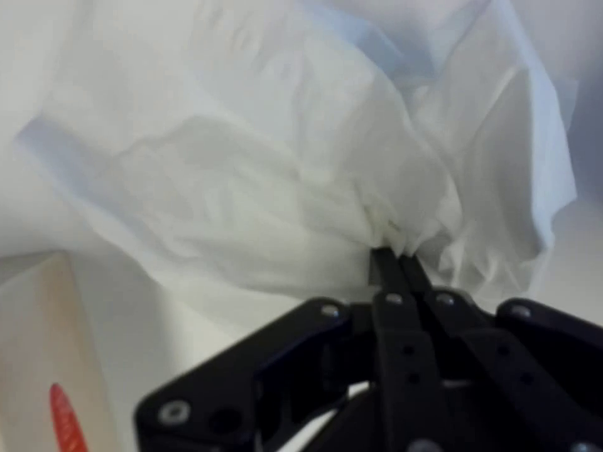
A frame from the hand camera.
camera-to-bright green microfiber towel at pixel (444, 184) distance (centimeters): bright green microfiber towel not found
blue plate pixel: can't see any blue plate
the paper towel at pixel (254, 213) z distance from camera (centimeters): 16
